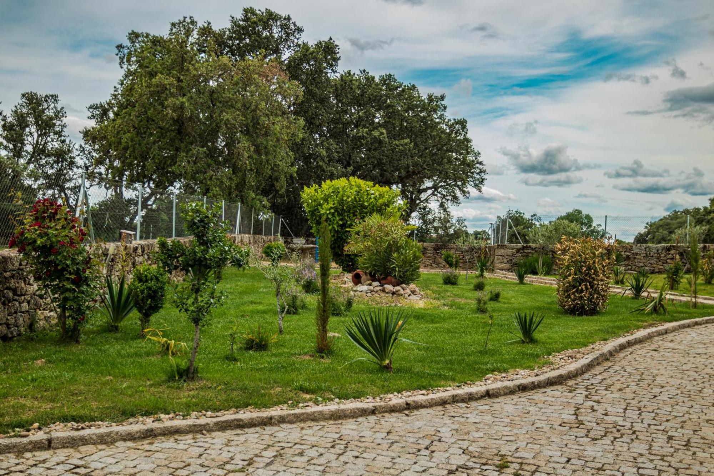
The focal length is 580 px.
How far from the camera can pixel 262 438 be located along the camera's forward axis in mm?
5078

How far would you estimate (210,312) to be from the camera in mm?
7031

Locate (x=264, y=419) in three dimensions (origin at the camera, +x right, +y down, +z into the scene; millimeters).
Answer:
(-859, 1692, 5430)

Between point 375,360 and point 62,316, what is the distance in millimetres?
4623

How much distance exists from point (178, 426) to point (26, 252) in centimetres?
443

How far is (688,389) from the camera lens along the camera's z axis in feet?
22.8

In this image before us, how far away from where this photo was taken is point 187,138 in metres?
25.4

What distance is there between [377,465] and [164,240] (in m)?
3.77

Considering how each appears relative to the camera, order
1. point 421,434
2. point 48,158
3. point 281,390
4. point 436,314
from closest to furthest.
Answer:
point 421,434
point 281,390
point 436,314
point 48,158

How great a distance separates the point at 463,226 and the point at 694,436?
3578 cm

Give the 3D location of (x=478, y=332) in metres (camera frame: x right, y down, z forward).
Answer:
(2.18, 1.70, 10.44)

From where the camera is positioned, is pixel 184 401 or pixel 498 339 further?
pixel 498 339

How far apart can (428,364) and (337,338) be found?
199 cm

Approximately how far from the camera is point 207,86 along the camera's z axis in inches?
965

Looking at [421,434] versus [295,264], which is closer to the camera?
[421,434]

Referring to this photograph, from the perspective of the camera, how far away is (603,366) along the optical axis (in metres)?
8.24

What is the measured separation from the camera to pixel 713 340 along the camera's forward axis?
10242 millimetres

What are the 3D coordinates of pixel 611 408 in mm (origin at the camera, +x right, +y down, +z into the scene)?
(2677, 1795, 6145)

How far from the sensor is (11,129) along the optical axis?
35.5 metres

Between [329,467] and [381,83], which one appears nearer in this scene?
[329,467]

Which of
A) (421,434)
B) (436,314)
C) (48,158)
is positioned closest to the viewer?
(421,434)

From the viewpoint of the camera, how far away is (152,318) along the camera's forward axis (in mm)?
10531

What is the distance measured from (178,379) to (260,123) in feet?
68.3
